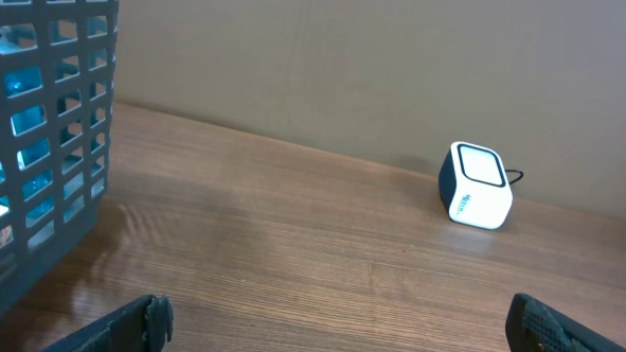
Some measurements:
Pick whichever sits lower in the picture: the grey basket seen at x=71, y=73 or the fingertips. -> the fingertips
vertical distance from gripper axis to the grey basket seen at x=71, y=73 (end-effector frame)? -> up 4.1 centimeters
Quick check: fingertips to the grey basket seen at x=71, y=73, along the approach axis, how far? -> around 18.3 centimeters
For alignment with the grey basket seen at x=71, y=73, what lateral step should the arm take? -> left 18.8 centimeters
